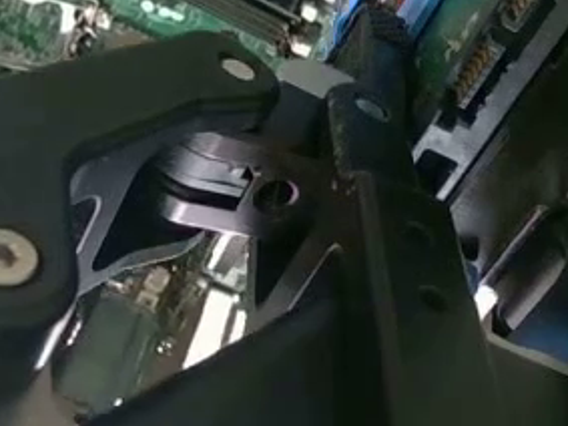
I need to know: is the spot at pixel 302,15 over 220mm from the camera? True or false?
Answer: true
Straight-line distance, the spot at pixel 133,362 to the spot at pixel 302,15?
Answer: 212mm
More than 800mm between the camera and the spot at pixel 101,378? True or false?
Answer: false
